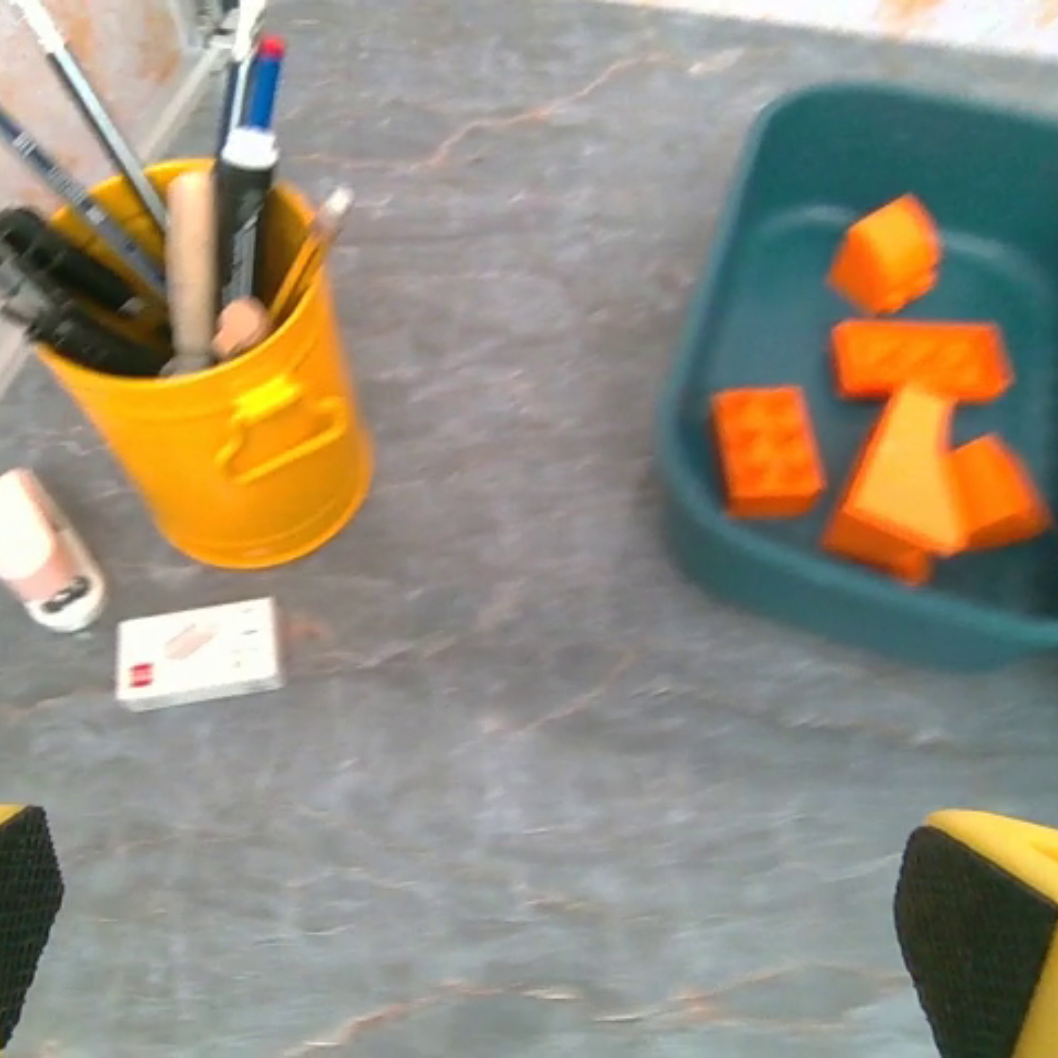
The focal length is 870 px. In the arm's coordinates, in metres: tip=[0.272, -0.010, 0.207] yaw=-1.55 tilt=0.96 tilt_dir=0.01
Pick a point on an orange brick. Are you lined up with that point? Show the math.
Orange brick: pixel (765, 439)
Spot straight below the gripper: (484, 957)
Gap right in the picture: about 0.111 m
Gap up in the picture: about 0.178 m
Picture right, in the arm's axes = (cos(yaw), sin(yaw)) = (cos(-1.55), sin(-1.55)) = (0.021, -1.000)
Picture up, in the arm's axes = (-sin(yaw), cos(yaw)) = (1.000, 0.021)
Move = gap right * picture right + gap up * picture up = 0.111 * (0.021, -1.000) + 0.178 * (1.000, 0.021) = (0.180, -0.107) m
Target = tip + move = (0.272, -0.010) + (0.180, -0.107) = (0.452, -0.117) m
Distance to move = sqrt(0.180^2 + (-0.107)^2) = 0.209 m
Lined up (within 0.02 m)? 0.209 >= 0.02, so no
